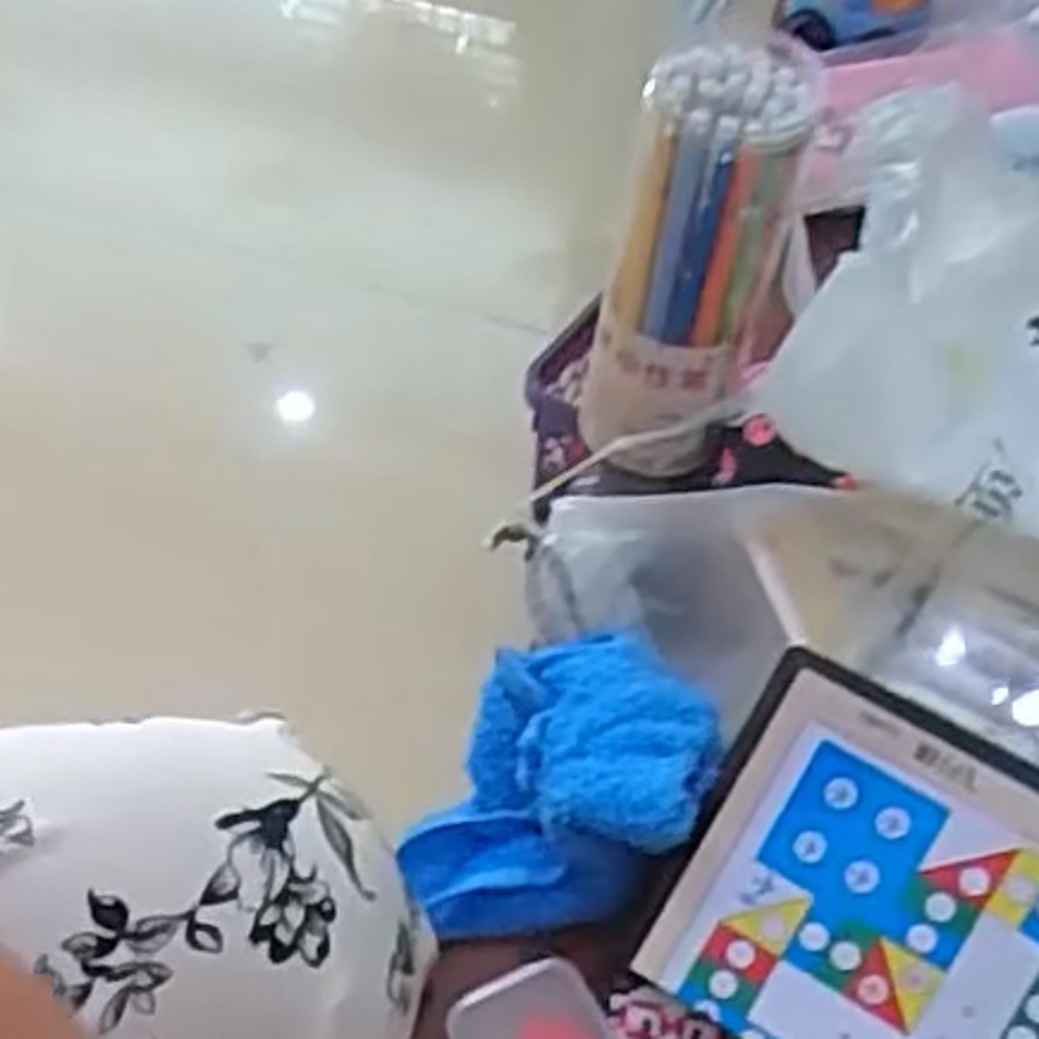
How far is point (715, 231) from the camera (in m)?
0.500
